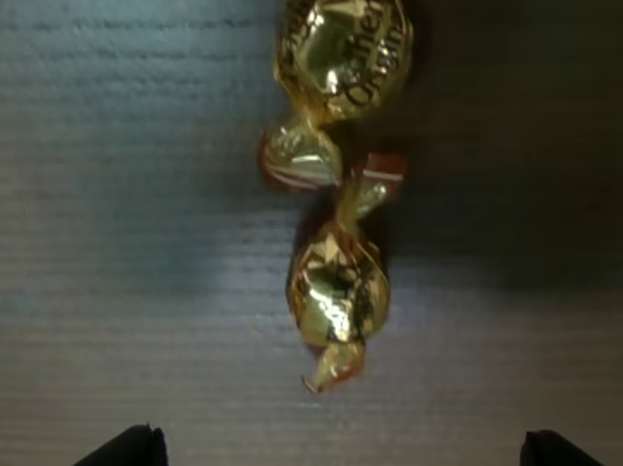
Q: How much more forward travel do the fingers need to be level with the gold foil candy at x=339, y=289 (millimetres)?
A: Looks like 22 millimetres.
